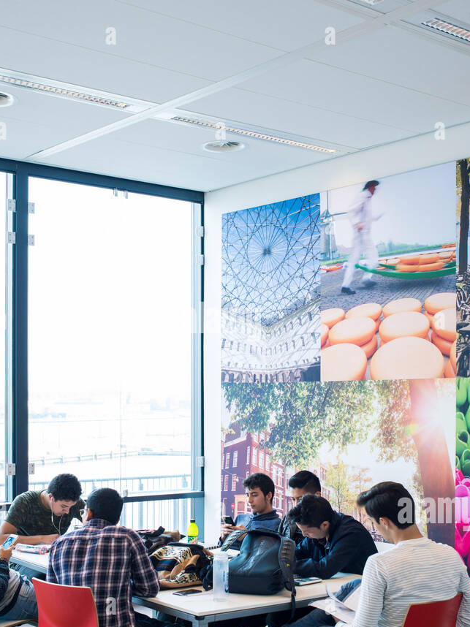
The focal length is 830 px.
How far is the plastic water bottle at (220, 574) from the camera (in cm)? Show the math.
Opposite edges: (219, 549), (218, 600)
True span: about 24.1 cm
Span in the image = sqrt((219 - 218)^2 + (600 - 549)^2) = 51 px
Depth = focal length * true span / span in the image = 830 * 24.1 / 51 = 392.2 cm
